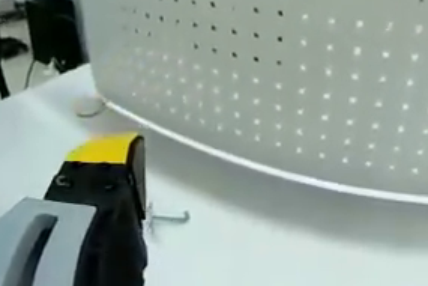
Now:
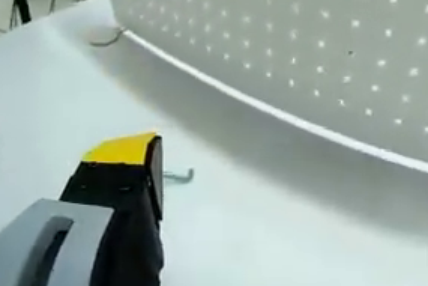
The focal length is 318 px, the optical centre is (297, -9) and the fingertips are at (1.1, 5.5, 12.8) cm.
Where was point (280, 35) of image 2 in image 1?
[244, 102]
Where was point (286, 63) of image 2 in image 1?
[251, 124]
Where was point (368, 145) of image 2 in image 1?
[323, 181]
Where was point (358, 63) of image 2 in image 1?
[306, 120]
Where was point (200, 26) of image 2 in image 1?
[177, 97]
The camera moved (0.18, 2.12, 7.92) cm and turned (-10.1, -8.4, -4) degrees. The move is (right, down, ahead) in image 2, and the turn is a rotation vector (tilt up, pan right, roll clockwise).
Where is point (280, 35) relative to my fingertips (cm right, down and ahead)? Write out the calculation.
In image 1: (244, 102)
Lens distortion: small
With the camera's turn undone = (244, 102) rotated by (10.1, 8.4, 4) degrees = (287, 39)
Shift in x = 287 - 280 = 7 px, too small to triangulate
Depth ~ 27.4 cm
Right of the camera = (x - centre x) * depth / focal length = (280 - 297) * 27.4 / 318 = -1.5 cm
Down from the camera = (y - centre y) * depth / focal length = (35 - (-9)) * 27.4 / 318 = 3.8 cm
From the fingertips = (right, down, depth) - fingertips = (-1.5, 3.8, 27.4) - (1.1, 5.5, 12.8) = (-2.6, -1.7, 14.6) cm
Is that point where the fingertips would close? no
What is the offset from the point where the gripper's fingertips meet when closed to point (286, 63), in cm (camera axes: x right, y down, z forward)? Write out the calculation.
In image 1: (251, 124)
Lens distortion: too large to triangulate
Depth ~ 28.0 cm
Right of the camera = (x - centre x) * depth / focal length = (286 - 297) * 28.0 / 318 = -1.0 cm
Down from the camera = (y - centre y) * depth / focal length = (63 - (-9)) * 28.0 / 318 = 6.3 cm
From the fingertips = (right, down, depth) - fingertips = (-1.0, 6.3, 28.0) - (1.1, 5.5, 12.8) = (-2.1, 0.8, 15.2) cm
Is that point where the fingertips would close? no
